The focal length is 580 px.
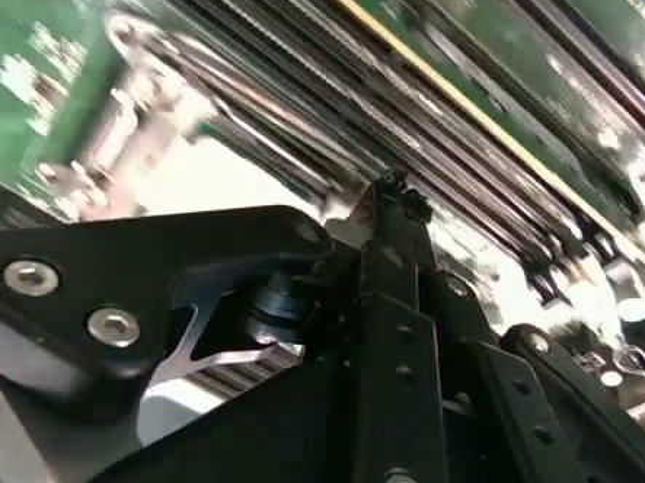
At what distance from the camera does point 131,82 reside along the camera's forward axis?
5.79 inches

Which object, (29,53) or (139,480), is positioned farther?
(29,53)

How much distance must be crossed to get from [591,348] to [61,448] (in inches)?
6.56

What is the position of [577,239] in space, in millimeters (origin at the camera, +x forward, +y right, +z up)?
(156, 71, 1)

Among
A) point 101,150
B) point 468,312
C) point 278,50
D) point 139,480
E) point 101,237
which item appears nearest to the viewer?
point 139,480

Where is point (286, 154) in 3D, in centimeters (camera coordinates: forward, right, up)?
(15.7, -1.0, 2.3)

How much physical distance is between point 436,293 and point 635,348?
0.094m

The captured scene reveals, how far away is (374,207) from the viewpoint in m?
0.144

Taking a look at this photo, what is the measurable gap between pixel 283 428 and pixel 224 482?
1.2cm

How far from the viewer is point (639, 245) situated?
14.3cm

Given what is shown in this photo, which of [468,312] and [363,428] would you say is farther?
[468,312]

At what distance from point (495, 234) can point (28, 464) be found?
0.433 ft

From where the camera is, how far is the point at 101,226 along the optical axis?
0.088 m

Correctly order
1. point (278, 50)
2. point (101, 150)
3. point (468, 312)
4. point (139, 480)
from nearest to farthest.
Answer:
1. point (139, 480)
2. point (468, 312)
3. point (278, 50)
4. point (101, 150)

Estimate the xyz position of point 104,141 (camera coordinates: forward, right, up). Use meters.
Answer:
(0.159, -0.059, 0.027)

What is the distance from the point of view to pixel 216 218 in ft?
0.338

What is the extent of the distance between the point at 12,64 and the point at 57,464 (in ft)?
0.412

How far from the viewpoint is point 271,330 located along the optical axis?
0.108 m

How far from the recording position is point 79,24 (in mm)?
145

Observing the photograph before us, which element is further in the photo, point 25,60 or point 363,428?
point 25,60

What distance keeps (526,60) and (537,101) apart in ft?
0.036

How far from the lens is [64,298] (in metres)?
0.073

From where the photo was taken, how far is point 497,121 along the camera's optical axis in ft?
0.461
